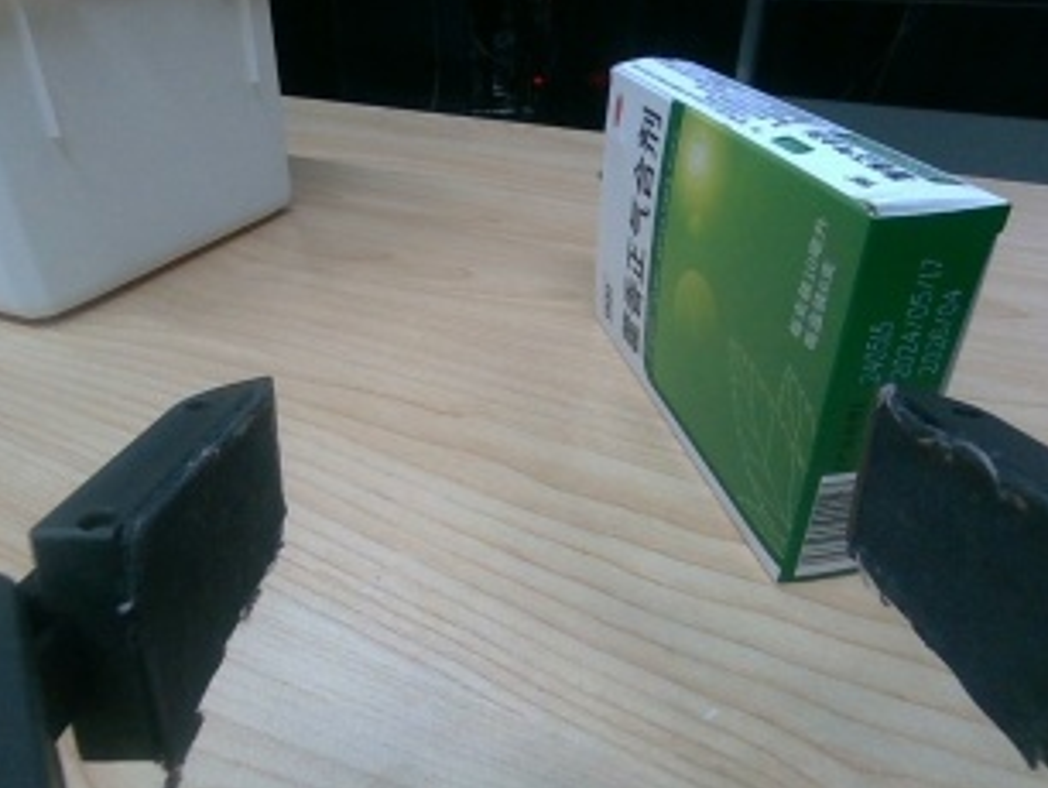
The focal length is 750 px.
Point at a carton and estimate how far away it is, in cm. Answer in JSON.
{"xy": [775, 303], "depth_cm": 16.0}
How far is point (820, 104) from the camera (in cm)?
152.0
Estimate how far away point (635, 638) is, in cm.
16.4
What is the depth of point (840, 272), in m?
0.138
